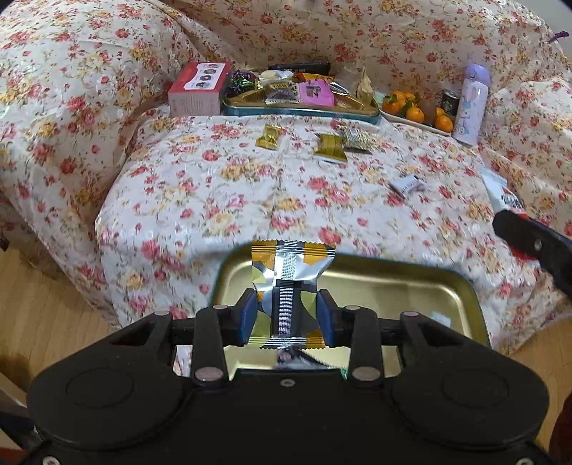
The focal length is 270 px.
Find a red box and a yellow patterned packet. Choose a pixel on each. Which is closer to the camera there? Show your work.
Red box: pixel (197, 92), depth: about 40.9 cm
Yellow patterned packet: pixel (286, 268), depth: about 15.0 cm
Compare the depths: 15.0 < 40.9
Answer: yellow patterned packet
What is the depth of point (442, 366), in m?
0.056
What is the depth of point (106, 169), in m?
0.342
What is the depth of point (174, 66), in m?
0.444
